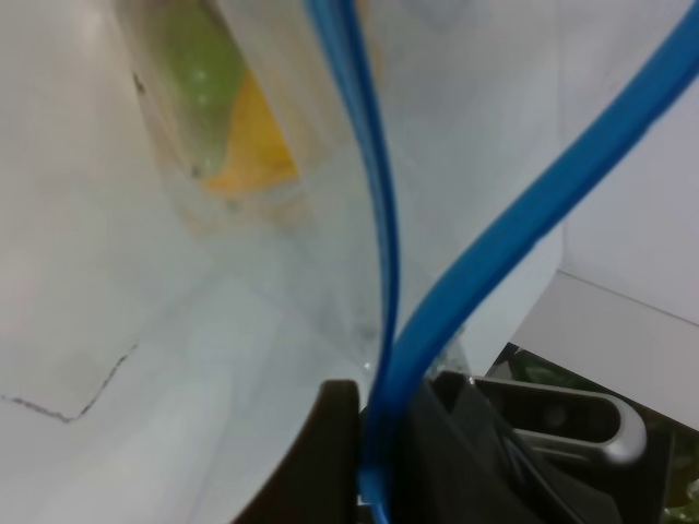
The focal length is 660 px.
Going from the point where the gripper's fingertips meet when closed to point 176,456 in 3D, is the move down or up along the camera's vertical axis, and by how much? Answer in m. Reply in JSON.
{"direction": "down", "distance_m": 0.078}

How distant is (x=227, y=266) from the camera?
332 mm

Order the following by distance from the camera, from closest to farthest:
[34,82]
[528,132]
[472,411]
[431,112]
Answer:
[472,411] < [34,82] < [431,112] < [528,132]

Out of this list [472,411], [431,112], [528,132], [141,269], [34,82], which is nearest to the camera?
[472,411]

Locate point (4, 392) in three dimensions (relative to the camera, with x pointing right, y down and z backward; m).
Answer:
(-0.141, 0.051, -0.269)

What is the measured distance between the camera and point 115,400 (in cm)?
31.8

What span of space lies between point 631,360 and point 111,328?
0.749 m

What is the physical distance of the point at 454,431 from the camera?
0.325ft

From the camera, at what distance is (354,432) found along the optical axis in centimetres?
10.1

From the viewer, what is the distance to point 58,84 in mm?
219

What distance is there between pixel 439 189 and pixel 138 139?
9.75 inches

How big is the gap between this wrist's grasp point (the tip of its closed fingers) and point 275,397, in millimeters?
323

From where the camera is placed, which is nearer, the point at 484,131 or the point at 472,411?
the point at 472,411

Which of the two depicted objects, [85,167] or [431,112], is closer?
[85,167]

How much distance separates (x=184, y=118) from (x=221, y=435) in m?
0.224

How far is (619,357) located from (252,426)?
621mm

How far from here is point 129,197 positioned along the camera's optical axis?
10.50 inches

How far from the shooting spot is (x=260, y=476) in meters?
0.473

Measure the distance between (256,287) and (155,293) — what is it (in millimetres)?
65

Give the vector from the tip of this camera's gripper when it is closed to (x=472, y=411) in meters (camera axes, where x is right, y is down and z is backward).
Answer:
(0.019, -0.002, -0.007)

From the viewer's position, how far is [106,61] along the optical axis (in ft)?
0.746

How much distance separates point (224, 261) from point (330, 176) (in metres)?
0.069

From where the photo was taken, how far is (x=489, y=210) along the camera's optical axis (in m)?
0.566

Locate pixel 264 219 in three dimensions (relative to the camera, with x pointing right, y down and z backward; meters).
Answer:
(-0.045, -0.023, -0.325)

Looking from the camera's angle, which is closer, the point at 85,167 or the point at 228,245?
the point at 85,167

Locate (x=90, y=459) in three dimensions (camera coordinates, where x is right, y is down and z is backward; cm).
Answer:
(-12.8, 9.3, -32.3)

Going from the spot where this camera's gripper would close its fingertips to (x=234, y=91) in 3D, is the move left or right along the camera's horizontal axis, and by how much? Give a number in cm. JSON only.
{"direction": "left", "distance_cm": 4.9}
